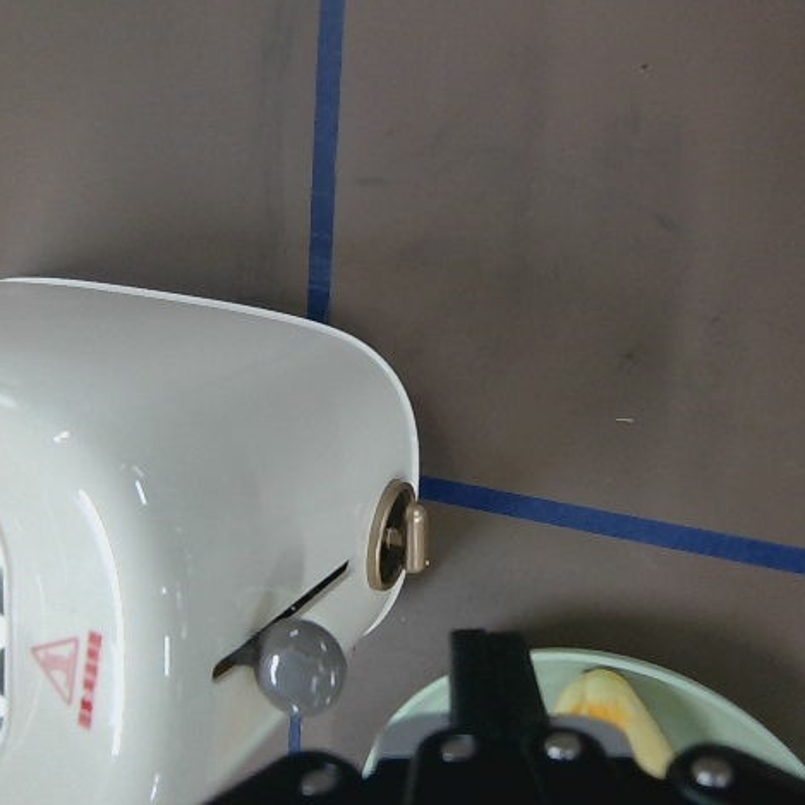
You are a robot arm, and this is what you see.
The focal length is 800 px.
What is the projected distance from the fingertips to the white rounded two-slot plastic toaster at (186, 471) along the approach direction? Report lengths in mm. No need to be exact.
about 27 mm

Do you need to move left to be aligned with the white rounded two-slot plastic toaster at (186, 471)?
yep

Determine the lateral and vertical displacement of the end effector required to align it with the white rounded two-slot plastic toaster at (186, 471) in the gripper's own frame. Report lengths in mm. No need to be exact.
67 mm left; 37 mm up

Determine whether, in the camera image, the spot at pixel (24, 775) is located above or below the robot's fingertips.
below

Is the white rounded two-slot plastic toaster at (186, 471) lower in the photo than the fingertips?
nope

